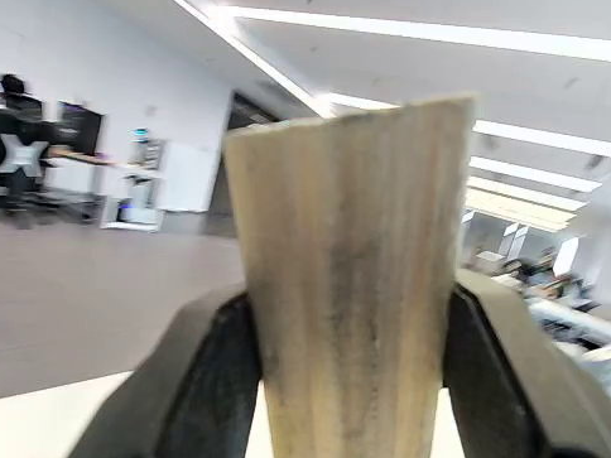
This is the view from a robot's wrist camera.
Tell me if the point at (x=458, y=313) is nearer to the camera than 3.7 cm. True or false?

False.

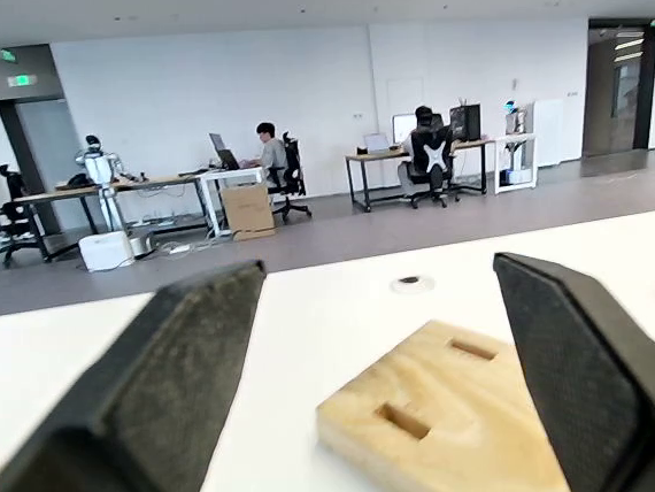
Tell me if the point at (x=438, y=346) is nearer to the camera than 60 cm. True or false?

True.

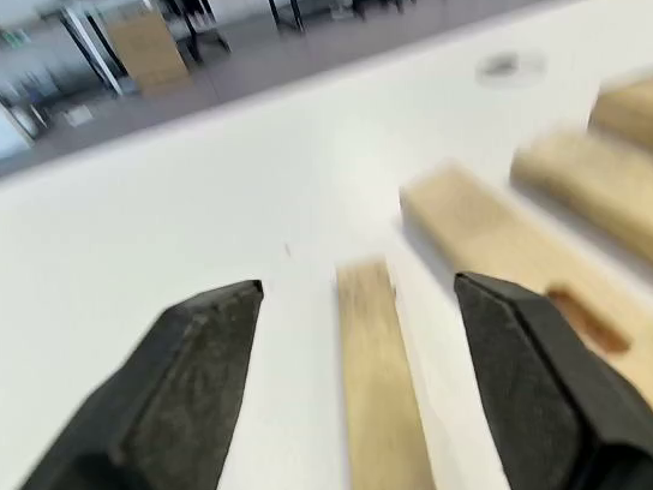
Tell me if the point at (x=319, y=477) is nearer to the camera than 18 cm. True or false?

True.

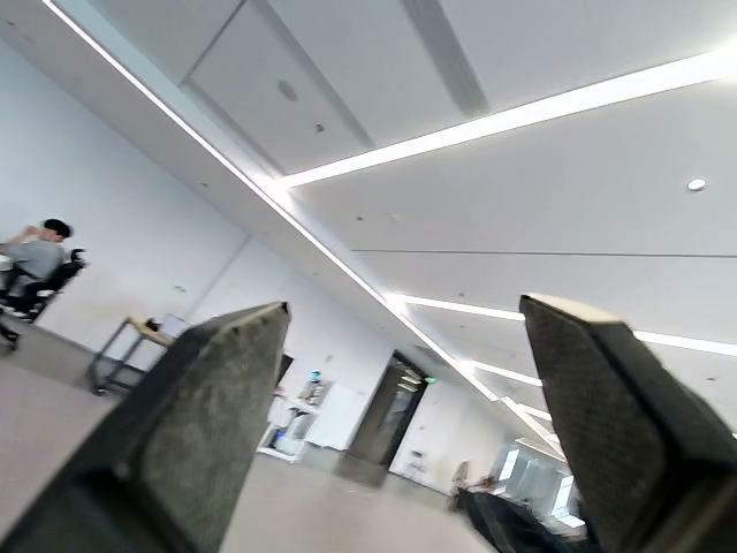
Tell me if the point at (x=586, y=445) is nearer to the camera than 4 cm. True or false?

False.

